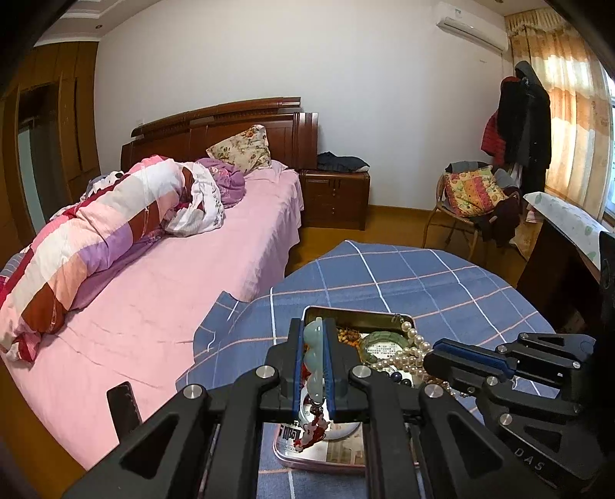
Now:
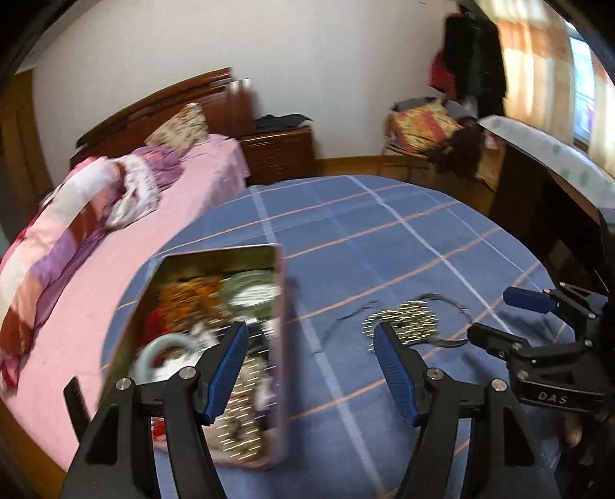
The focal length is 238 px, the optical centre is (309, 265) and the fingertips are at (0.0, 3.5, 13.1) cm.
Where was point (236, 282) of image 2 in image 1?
[370, 338]
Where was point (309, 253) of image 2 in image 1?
[414, 320]
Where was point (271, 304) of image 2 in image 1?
[398, 359]
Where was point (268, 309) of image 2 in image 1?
[400, 363]
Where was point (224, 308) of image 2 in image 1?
[366, 358]
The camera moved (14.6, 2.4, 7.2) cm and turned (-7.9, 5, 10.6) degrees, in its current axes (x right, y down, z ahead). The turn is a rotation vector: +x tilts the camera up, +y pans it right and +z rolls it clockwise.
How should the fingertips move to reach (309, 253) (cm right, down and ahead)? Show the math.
Same point in image 1: (414, 320)
Lens distortion: too large to triangulate
Depth by eye ~ 29.3 cm
Right of the camera = (x - centre x) * depth / focal length = (309 - 309) * 29.3 / 238 = 0.0 cm
Down from the camera = (y - centre y) * depth / focal length = (253 - 265) * 29.3 / 238 = -1.5 cm
Offset = (right, down, depth) - fingertips = (0.0, -1.5, 29.3) - (0.0, 3.5, 13.1) = (0.0, -5.0, 16.2) cm
Between the fingers? no
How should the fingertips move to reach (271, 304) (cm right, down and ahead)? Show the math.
Same point in image 1: (398, 359)
Lens distortion: too large to triangulate
Depth by eye ~ 21.9 cm
Right of the camera ~ -3.6 cm
Down from the camera ~ 3.7 cm
Offset = (right, down, depth) - fingertips = (-3.6, 3.7, 21.9) - (0.0, 3.5, 13.1) = (-3.6, 0.2, 8.8) cm
Between the fingers? no
